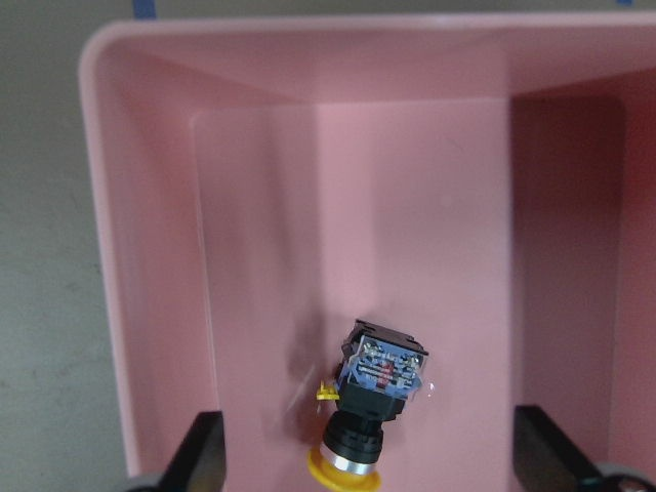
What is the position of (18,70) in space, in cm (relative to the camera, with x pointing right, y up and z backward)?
(-14.3, 8.2, -21.8)

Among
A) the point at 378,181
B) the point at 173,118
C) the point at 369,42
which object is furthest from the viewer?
the point at 378,181

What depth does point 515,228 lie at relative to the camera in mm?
248

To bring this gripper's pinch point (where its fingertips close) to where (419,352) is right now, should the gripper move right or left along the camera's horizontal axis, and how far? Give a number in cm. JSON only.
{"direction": "right", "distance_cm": 3.1}

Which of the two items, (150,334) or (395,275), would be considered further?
(395,275)

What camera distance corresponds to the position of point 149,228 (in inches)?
6.60

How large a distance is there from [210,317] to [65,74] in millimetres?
133

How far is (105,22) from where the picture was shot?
0.218 metres

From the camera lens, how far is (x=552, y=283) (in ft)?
0.833

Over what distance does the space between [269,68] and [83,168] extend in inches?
4.56

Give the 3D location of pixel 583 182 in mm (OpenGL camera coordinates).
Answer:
(132, 34, -247)

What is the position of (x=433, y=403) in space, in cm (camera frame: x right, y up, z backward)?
(5.6, -8.5, -25.8)

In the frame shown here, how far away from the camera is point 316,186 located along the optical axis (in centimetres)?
23.6

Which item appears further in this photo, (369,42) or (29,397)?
(29,397)

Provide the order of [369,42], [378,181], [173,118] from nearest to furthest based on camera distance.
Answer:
1. [369,42]
2. [173,118]
3. [378,181]

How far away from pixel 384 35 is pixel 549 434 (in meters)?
0.120

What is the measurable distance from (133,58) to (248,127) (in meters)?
0.087

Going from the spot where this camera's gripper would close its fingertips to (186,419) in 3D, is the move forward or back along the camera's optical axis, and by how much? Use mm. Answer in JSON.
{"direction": "forward", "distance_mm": 38}

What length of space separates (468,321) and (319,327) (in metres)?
0.080

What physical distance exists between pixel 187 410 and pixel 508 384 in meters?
0.169

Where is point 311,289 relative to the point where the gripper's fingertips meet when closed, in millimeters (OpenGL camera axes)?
(-21, 36, -82)

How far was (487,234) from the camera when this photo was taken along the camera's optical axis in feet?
0.810

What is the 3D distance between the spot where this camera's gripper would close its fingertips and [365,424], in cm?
6.9

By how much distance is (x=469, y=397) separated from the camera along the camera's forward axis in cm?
26.0

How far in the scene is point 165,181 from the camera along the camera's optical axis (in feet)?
0.624

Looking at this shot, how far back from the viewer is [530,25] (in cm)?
13.8

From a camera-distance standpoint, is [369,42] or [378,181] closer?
[369,42]
